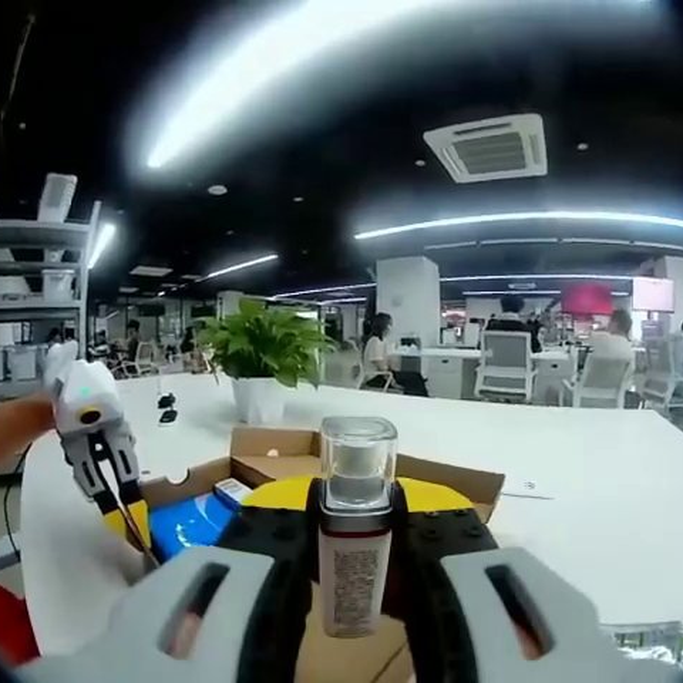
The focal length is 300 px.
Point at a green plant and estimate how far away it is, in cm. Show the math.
Position in the image: (256, 342)
Endpoints: (258, 376), (273, 310)
Size in pixels = √((273 − 258)² + (376 − 310)²) = 68 px
Real size ≈ 17.4 cm
Depth = focal length × real size ÷ size in pixels = 300 × 17.4 ÷ 68 = 76.8 cm
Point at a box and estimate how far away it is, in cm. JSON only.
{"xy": [259, 468], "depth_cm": 31.9}
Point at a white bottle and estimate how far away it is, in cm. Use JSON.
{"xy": [357, 444], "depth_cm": 10.0}
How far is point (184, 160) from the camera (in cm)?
210.6
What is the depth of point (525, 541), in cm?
25.5
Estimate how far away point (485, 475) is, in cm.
30.0
